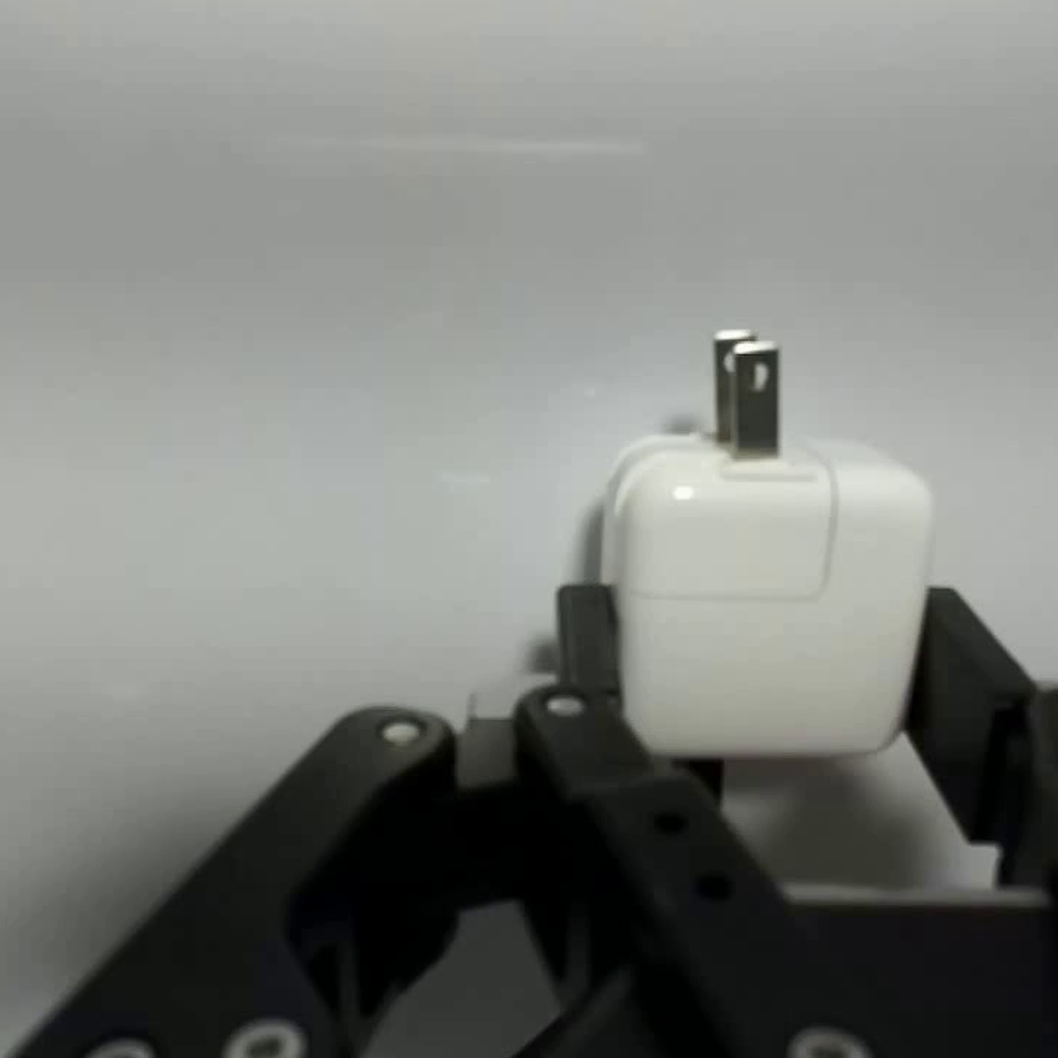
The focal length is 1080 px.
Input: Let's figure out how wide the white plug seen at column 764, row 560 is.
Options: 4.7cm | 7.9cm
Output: 4.7cm
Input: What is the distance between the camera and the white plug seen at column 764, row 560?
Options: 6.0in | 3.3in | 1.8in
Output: 6.0in
